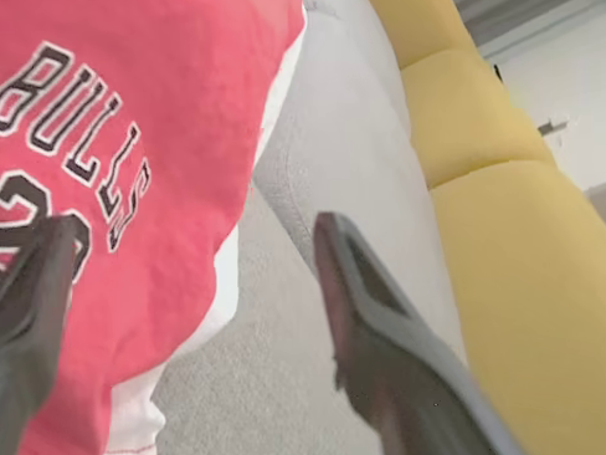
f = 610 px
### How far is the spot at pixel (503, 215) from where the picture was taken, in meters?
The spot at pixel (503, 215) sits about 1.489 m away.

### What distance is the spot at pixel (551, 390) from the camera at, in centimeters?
That's 101.0 cm.

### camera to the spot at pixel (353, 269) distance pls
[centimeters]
Around 9.4 cm.

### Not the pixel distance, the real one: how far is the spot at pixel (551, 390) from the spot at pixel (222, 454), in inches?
Roughly 34.2 in in a straight line.

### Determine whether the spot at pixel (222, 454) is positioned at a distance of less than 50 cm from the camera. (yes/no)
yes

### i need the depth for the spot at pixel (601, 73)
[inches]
The depth is 99.9 in.

